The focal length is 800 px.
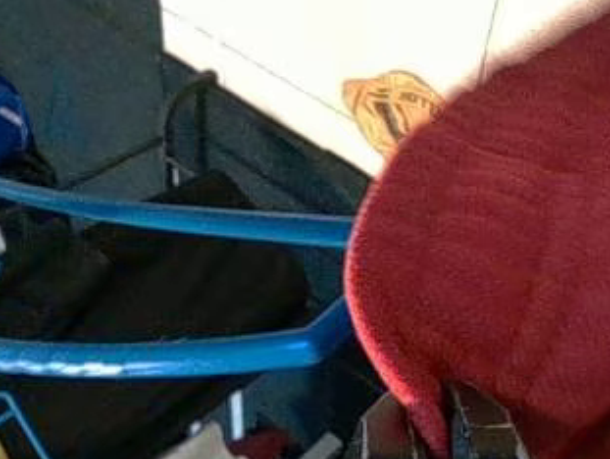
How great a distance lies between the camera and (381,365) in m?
0.094

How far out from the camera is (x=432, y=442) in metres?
0.086

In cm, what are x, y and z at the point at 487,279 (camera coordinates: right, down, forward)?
(2.5, 0.7, 10.9)

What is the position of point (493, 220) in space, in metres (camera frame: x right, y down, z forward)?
(0.027, -0.001, 0.114)

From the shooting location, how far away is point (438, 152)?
0.403ft

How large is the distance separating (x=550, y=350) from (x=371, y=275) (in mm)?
26

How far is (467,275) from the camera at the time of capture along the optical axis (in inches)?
4.29

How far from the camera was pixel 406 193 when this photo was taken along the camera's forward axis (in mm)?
116

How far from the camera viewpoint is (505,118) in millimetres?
130

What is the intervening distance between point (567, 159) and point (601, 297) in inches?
0.97

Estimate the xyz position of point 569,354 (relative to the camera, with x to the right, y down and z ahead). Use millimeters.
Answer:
(36, 17, 104)

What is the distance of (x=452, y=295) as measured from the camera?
0.350 feet

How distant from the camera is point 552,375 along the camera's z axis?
103 mm

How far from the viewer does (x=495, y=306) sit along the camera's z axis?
0.107 m
